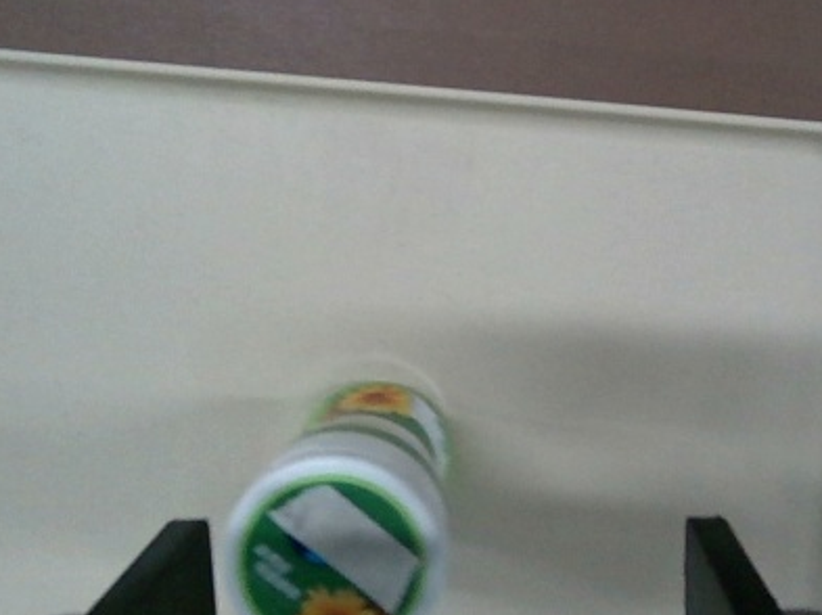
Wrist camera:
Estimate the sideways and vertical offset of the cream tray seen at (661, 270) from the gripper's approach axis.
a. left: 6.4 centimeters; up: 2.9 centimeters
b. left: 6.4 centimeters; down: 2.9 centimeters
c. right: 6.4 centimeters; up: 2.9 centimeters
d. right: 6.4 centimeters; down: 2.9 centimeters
c
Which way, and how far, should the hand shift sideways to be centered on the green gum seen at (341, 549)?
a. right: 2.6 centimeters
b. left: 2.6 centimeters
b
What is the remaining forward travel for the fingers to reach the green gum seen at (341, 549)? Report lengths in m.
0.023 meters.
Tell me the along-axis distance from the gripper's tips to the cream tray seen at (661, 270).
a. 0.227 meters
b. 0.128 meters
b
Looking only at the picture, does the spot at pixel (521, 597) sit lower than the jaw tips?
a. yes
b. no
a
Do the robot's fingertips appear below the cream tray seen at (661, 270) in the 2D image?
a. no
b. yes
b
